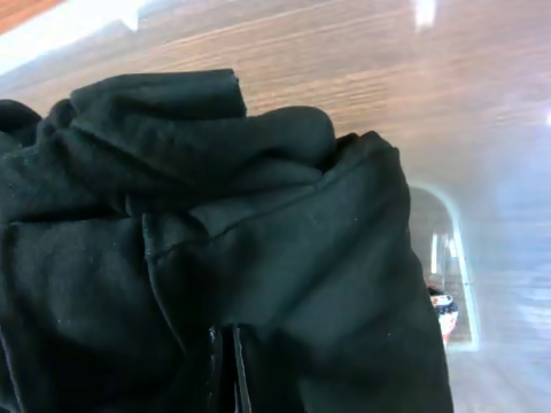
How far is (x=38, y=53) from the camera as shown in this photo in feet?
0.835

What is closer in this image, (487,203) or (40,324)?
(40,324)

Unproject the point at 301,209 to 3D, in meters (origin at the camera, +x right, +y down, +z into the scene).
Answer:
(0.007, 0.001, 0.109)

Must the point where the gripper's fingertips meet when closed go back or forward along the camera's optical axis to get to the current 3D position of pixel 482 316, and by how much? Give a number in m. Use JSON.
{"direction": "forward", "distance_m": 0.062}

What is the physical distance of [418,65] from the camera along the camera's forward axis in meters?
0.174

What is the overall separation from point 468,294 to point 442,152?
0.197 feet

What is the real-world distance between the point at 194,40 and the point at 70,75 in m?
0.098

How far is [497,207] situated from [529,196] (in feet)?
0.038

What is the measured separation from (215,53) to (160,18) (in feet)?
0.162

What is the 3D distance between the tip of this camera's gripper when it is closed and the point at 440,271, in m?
0.104

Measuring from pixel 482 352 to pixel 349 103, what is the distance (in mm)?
120

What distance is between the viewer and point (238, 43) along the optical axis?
0.204 m

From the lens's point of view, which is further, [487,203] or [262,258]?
[487,203]

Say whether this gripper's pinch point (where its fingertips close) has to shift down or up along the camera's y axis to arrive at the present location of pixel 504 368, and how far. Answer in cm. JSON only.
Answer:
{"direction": "down", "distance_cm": 2.8}

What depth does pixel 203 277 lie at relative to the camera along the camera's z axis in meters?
0.104

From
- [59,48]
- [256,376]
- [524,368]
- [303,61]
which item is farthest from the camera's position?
[59,48]

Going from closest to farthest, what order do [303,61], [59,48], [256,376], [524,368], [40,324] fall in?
[256,376], [40,324], [524,368], [303,61], [59,48]

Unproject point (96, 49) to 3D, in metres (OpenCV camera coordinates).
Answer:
(-0.120, -0.105, 0.237)

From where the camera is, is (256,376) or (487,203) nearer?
(256,376)

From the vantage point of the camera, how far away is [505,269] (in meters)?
0.156

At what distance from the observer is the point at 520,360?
152mm

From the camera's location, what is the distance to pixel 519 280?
155mm

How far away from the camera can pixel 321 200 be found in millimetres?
110

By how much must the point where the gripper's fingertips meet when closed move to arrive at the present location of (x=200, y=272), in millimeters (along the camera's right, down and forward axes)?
(-11, -16, 10)

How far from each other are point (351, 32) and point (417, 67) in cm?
3.6

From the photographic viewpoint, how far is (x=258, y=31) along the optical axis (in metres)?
0.201

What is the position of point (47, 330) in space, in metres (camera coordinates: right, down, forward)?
(-0.067, 0.037, 0.103)
